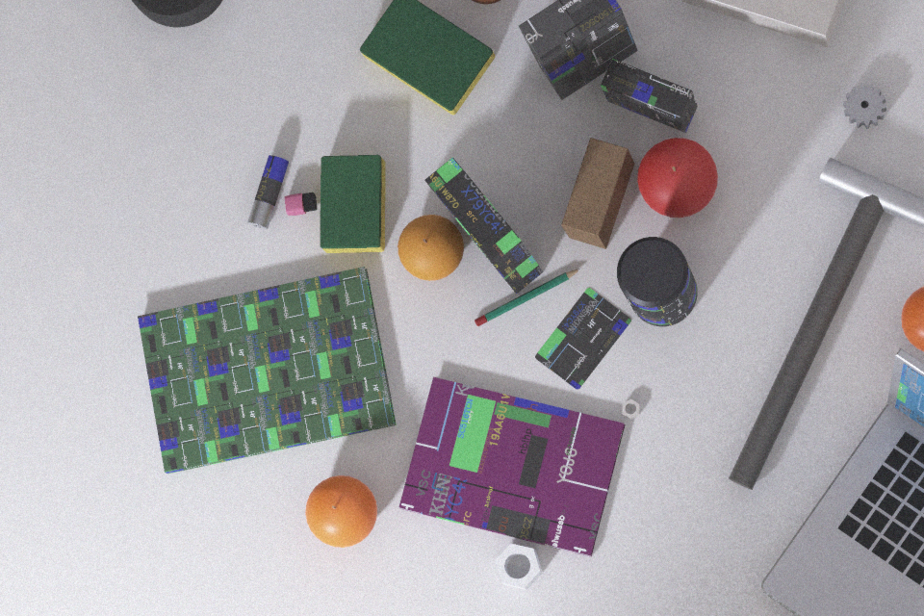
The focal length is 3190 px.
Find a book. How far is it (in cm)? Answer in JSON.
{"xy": [266, 371], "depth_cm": 308.6}
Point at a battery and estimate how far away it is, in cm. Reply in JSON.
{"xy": [268, 192], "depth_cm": 310.8}
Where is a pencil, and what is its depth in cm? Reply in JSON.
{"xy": [525, 297], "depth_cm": 306.6}
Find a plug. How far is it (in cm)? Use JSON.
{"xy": [300, 203], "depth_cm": 310.5}
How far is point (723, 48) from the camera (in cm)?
308.5
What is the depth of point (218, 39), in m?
3.16
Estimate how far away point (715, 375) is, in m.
3.03
